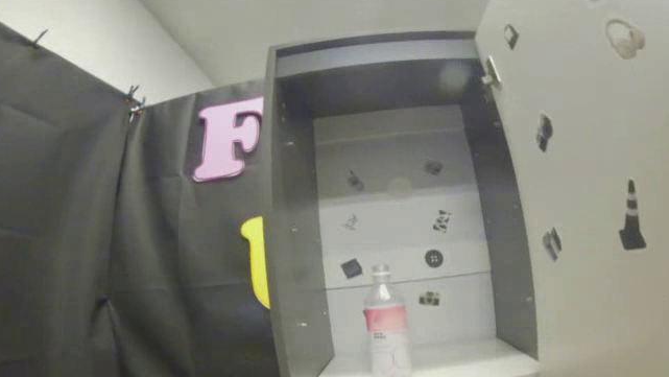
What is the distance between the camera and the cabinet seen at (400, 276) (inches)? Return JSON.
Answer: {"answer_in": 28.2}
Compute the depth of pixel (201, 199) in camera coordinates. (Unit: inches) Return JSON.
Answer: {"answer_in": 42.9}
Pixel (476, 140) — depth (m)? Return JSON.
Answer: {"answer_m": 0.706}
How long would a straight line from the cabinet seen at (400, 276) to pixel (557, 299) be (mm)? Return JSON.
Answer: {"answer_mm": 419}
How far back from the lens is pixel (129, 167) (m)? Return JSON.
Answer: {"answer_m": 1.172}
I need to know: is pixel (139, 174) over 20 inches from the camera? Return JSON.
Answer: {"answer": true}
